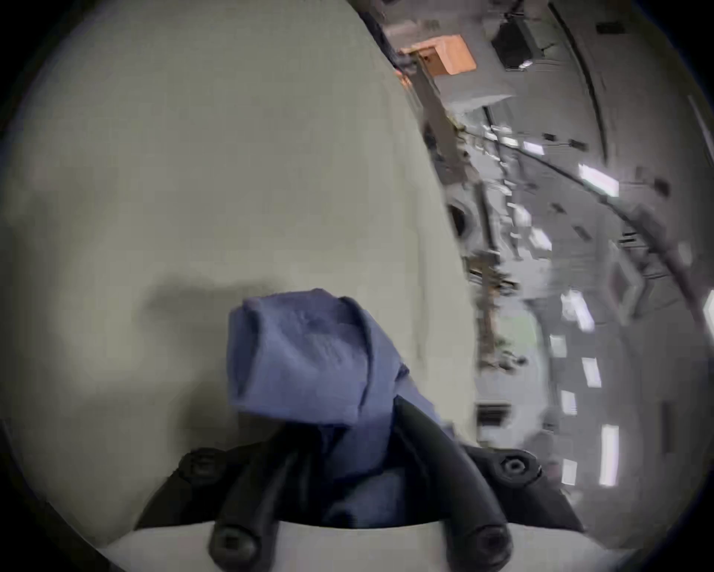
Would you say the surface at (434, 111) or the surface at (465, 193) is farther from the camera?
the surface at (465, 193)
Report the depth value at the surface at (472, 186). Answer in metres. No need to be exact.
about 1.2 m
